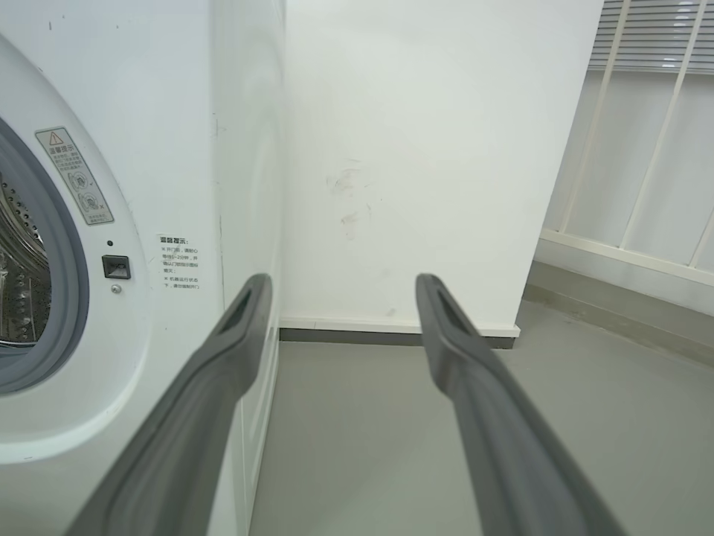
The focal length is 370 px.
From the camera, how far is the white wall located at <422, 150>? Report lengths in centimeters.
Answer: 90 cm
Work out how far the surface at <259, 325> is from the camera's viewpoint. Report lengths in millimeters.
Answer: 94 mm
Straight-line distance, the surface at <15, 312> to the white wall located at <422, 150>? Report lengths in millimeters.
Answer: 900 mm
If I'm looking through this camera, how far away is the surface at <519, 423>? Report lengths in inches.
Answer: 3 in
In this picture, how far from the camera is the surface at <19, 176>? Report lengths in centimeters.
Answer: 28 cm
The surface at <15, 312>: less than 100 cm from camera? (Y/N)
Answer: Y
